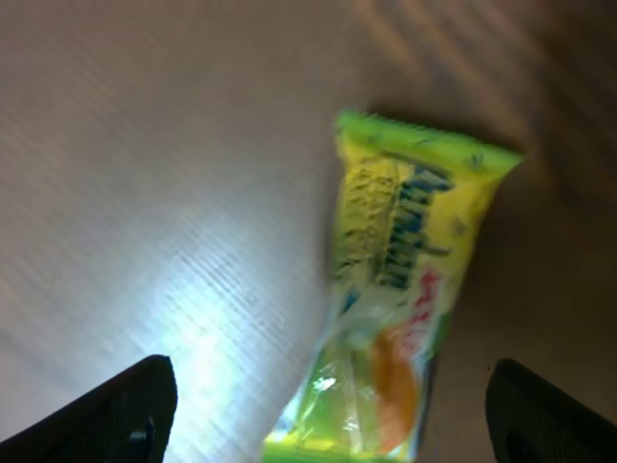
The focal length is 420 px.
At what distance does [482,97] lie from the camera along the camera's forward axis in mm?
146

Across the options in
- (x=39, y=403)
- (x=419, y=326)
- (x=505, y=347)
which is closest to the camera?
(x=419, y=326)

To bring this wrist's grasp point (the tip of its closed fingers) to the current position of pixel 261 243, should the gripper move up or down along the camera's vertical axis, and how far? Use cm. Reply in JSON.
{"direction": "up", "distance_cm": 2.9}

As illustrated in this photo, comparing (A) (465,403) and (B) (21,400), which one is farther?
(B) (21,400)

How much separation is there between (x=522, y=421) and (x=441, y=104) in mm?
108

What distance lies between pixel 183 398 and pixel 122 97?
0.120 metres

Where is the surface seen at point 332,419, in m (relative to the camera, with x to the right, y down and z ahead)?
(0.008, 0.062, 0.138)

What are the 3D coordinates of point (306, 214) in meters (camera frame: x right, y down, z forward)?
(-0.001, -0.006, 0.157)

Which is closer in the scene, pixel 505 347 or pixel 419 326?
pixel 419 326

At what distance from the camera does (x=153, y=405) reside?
0.087 meters

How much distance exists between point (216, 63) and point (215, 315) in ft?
0.313

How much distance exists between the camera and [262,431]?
16.8 cm

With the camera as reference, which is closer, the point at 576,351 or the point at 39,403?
the point at 576,351

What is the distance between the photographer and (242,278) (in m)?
0.162

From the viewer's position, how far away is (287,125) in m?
0.155

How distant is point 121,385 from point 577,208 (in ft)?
0.501

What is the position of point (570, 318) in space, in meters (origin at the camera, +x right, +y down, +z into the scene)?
(0.097, 0.032, 0.150)

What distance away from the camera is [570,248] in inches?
5.80

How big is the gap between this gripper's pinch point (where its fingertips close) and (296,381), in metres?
0.074

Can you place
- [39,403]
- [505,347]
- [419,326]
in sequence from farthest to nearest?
[39,403], [505,347], [419,326]

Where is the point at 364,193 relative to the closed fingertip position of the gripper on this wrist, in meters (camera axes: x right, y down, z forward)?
(0.013, -0.045, 0.032)

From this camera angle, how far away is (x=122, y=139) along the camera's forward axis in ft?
0.532

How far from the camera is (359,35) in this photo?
5.85 inches

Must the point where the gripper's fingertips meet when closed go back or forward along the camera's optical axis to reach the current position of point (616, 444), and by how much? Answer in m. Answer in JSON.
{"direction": "back", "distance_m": 0.039}

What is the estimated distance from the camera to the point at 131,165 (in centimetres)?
16.3

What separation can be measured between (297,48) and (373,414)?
130 millimetres

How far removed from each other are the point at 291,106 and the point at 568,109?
0.099 meters
